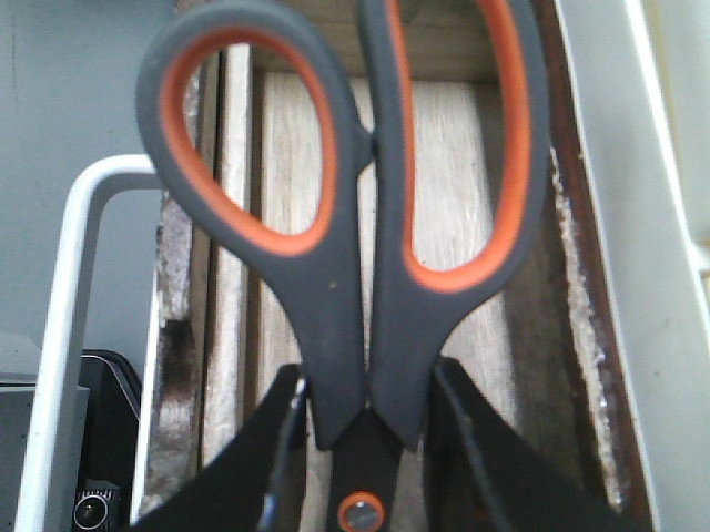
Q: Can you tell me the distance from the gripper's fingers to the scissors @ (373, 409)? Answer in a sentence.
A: Measured from the fingertips, the scissors @ (373, 409) is 0.016m away.
